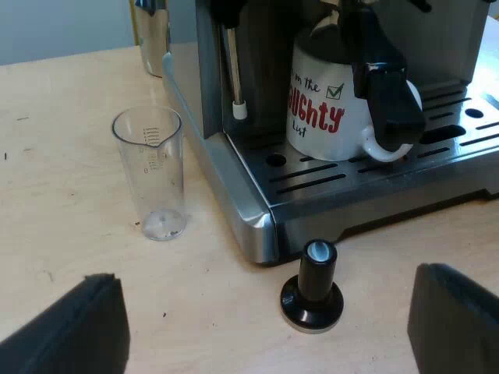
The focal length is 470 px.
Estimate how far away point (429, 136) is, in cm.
45.6
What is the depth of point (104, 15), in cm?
92.5
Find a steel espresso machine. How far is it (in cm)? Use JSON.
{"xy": [283, 198], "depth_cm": 38.8}
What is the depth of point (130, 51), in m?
0.68
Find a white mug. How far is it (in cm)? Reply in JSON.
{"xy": [330, 128], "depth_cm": 39.6}
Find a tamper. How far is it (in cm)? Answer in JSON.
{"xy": [310, 296], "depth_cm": 35.2}
